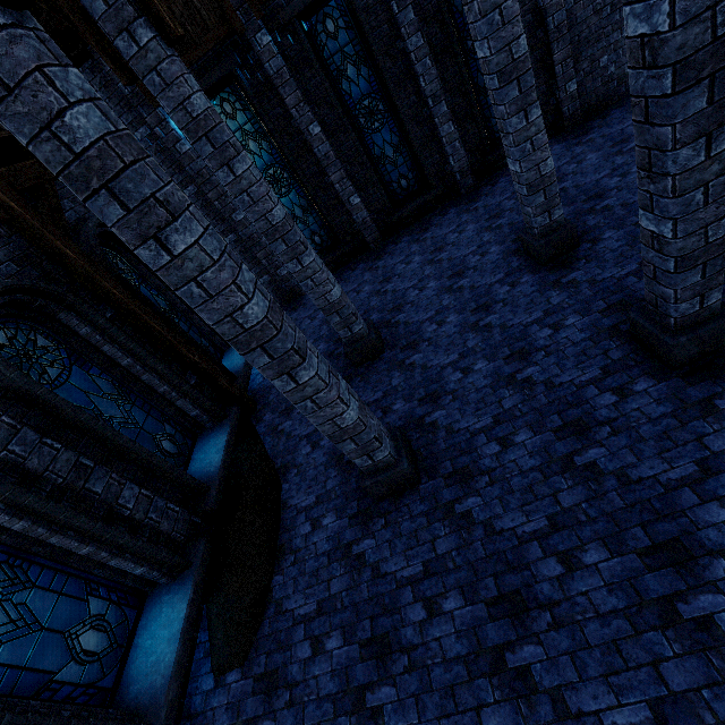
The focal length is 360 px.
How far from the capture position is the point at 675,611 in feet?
9.83

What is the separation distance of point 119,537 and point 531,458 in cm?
530

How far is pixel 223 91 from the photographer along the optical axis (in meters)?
8.76

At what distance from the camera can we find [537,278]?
654 cm

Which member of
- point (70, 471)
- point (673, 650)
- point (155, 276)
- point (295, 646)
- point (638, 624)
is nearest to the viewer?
point (673, 650)

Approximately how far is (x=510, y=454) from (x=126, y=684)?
18.1ft

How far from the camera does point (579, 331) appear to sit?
5.31 meters

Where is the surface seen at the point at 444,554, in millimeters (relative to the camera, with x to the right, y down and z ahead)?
(956, 2235, 4219)

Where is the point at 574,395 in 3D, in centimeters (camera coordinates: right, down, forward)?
(275, 43, 469)

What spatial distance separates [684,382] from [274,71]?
980 cm

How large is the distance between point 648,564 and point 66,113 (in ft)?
18.6

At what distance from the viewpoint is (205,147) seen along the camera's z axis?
5.00m

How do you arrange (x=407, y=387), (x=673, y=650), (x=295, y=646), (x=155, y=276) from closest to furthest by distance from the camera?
(x=673, y=650) → (x=295, y=646) → (x=407, y=387) → (x=155, y=276)

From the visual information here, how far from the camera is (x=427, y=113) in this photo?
30.6ft

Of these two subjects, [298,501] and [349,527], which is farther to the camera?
[298,501]

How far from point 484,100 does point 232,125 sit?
21.4 ft

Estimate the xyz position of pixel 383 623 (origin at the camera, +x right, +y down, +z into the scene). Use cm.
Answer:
(24, 293, 407)

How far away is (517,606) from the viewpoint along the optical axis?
355 cm

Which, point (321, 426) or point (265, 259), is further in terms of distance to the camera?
point (265, 259)

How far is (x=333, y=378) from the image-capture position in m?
4.05

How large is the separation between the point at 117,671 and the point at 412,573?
12.8 ft

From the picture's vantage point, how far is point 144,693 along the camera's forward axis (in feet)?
14.0

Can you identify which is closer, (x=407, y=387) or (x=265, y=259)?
(x=407, y=387)
